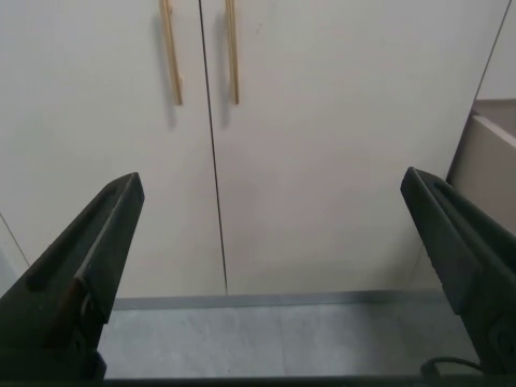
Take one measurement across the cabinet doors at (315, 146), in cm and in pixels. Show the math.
Actual span: about 38.9 cm
Edges: (214, 146), (456, 146)
Span in the image = 456 - 214 = 242 px
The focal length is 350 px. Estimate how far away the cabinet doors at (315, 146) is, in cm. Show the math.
Distance from the camera = focal length * actual span / span in the image = 350 * 38.9 / 242 = 56.3 cm
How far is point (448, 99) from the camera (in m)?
0.511
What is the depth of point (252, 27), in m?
0.449
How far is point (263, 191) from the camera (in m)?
0.599
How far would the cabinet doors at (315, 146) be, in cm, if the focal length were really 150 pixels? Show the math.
Distance from the camera = focal length * actual span / span in the image = 150 * 38.9 / 242 = 24.1 cm
